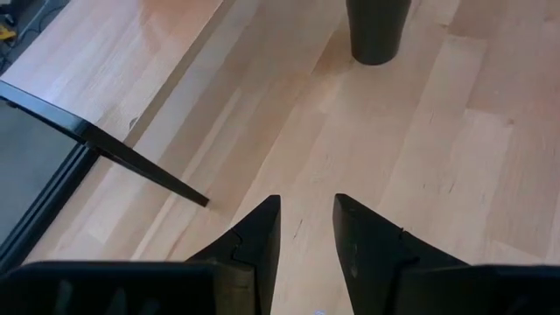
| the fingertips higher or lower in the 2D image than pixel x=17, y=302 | Higher |
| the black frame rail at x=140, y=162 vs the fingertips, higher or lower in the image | Higher |
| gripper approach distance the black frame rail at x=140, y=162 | 12.4 centimeters |
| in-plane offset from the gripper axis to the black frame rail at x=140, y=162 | Left 12.9 centimeters and down 2.6 centimeters |
